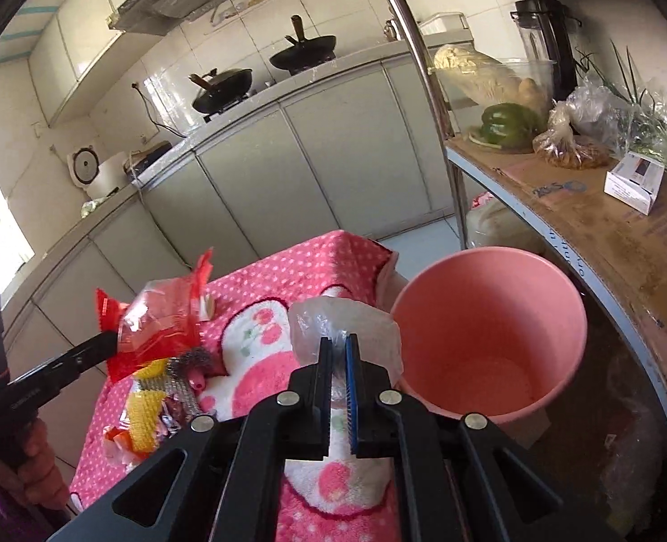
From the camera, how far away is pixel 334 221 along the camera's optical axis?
3.799 feet

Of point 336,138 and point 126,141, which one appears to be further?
point 126,141

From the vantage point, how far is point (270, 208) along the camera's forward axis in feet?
3.655

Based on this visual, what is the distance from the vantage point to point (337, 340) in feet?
0.427

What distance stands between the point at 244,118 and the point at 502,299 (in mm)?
988

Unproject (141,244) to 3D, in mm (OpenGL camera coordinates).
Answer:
(-842, 119, -996)

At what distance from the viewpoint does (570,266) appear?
0.223m

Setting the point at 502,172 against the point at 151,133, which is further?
the point at 151,133

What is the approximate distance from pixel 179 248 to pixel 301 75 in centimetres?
95.6

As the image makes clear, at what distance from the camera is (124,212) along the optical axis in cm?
93.2

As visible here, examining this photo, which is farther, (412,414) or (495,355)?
(495,355)

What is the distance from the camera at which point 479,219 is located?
0.509m

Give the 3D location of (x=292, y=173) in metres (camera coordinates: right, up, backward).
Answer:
(-0.161, 0.378, -1.022)

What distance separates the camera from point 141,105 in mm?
1202

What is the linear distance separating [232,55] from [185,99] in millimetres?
381

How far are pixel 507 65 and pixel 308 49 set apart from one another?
34.62 inches

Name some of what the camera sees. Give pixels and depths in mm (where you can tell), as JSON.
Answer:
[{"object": "clear plastic bag", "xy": [340, 323]}, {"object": "pink bin", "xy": [490, 331], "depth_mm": 384}]

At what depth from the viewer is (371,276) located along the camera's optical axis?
40.8 centimetres
